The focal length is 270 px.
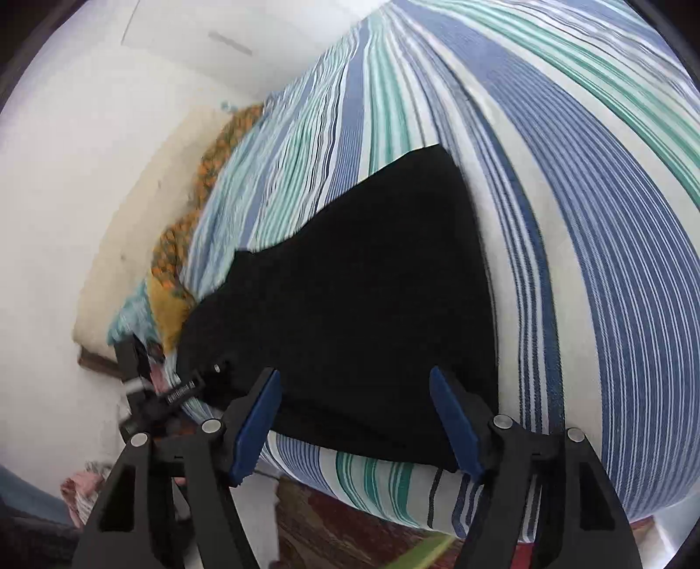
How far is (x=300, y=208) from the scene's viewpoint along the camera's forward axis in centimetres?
35.0

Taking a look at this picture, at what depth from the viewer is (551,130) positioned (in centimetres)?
10.2

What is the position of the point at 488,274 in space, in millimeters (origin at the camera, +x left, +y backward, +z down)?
(-67, -122, -13)

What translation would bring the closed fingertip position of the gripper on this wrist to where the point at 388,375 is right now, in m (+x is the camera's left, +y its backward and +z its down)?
(-0.017, -0.005, 0.002)

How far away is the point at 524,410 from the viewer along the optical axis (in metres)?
0.086

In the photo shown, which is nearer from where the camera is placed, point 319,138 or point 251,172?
point 319,138

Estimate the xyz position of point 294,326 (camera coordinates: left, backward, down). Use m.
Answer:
(0.046, -0.207, 0.020)

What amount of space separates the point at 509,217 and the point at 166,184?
1.547 meters

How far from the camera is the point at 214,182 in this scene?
1061mm

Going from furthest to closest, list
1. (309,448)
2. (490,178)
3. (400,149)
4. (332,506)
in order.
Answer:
(332,506), (400,149), (309,448), (490,178)

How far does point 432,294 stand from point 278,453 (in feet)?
0.542

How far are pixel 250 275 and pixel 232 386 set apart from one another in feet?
0.451

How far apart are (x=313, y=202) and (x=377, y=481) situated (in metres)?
0.297

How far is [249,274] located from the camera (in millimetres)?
329

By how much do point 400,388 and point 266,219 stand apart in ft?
1.381

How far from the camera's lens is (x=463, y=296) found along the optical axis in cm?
12.1

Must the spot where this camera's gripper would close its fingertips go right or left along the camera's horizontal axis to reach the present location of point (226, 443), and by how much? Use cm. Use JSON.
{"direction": "left", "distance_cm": 3.9}

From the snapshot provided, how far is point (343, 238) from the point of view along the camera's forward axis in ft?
0.632

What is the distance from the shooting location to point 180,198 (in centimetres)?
111.2

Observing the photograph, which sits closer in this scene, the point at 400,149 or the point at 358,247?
the point at 358,247

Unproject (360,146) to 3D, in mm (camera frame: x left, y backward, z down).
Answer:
(-7, -275, -177)

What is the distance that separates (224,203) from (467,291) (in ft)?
3.184

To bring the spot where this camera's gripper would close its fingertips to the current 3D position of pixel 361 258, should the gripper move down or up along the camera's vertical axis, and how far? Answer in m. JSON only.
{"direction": "up", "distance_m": 0.064}

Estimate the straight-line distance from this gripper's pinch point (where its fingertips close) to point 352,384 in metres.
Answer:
0.022

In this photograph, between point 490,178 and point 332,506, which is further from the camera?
point 332,506

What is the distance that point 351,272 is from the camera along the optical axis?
178mm

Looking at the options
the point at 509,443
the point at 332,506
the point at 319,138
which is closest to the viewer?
the point at 509,443
